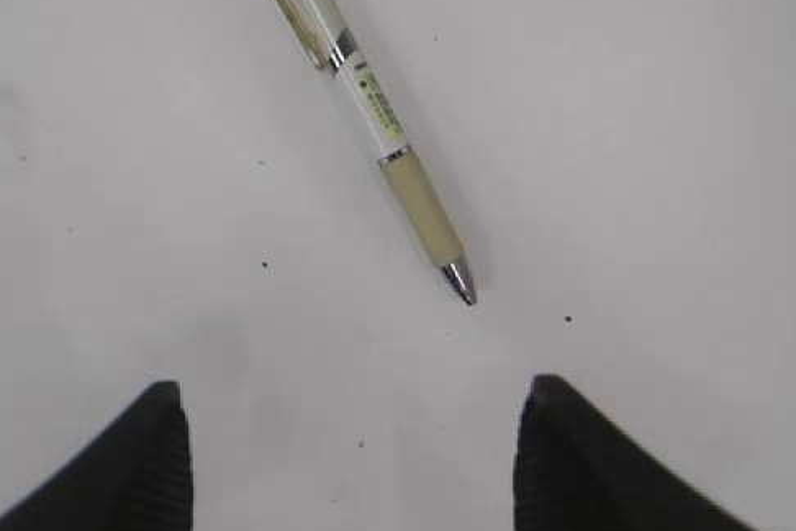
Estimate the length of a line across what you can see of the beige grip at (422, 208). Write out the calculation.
Actual size: about 3.7 cm
Endpoints: (396, 158), (452, 262)
Size in pixels = sqrt((452 - 396)^2 + (262 - 158)^2) = 118 px
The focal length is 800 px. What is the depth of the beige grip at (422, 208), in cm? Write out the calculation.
Depth = focal length * actual size / size in pixels = 800 * 3.7 / 118 = 25.1 cm
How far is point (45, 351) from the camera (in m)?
0.266
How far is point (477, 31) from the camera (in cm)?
25.8
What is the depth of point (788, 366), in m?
0.268
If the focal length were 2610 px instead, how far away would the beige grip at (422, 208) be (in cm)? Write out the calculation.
Depth = focal length * actual size / size in pixels = 2610 * 3.7 / 118 = 81.8 cm
